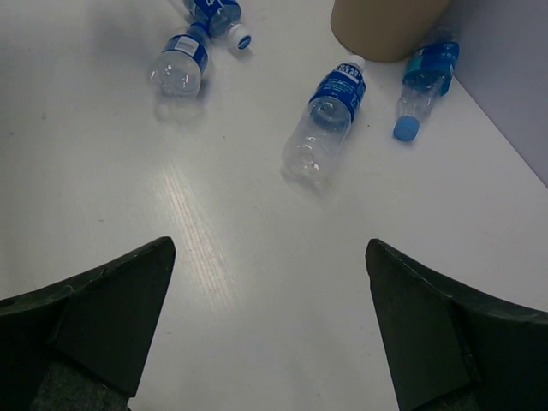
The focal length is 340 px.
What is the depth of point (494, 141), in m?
0.522
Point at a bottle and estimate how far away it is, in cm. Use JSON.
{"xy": [311, 150], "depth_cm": 43.5}
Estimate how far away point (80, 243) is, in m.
0.357
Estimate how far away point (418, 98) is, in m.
0.502
